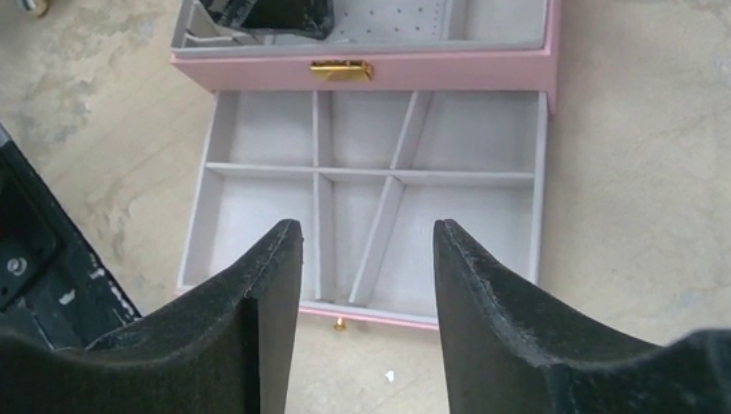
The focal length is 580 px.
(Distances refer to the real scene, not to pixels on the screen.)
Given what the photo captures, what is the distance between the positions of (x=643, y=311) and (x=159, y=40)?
0.407m

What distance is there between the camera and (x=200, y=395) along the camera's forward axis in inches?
2.44

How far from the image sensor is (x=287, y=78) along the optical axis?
34.9cm

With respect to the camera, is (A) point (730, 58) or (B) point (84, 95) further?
(B) point (84, 95)

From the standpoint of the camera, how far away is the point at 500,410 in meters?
0.070

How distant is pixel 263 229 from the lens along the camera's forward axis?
0.388 m

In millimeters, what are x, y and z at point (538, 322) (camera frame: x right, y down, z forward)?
(24, 16, 82)

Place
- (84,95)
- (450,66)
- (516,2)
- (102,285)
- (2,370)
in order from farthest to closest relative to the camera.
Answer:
(84,95) > (102,285) > (516,2) > (450,66) > (2,370)

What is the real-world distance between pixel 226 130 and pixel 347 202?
0.346 feet

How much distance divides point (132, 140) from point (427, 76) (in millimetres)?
257

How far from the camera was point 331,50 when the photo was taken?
1.042 feet

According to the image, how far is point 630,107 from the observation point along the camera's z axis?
33.4cm

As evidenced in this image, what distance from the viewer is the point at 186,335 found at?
7.7 centimetres

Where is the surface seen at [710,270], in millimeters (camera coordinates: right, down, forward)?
(180, 33, 300)

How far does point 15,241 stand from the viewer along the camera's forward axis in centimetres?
45.1

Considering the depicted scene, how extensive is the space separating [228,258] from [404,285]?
12.4 cm

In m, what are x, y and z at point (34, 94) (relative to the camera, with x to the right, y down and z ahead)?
(-0.293, -0.100, 0.506)

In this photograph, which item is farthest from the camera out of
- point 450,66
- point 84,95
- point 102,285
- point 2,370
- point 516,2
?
point 84,95

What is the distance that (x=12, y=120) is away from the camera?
508 millimetres

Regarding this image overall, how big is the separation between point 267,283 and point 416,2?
0.251m

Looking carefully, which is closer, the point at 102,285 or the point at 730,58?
the point at 730,58

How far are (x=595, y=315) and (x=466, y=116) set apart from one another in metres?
0.136

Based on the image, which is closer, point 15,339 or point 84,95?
point 15,339
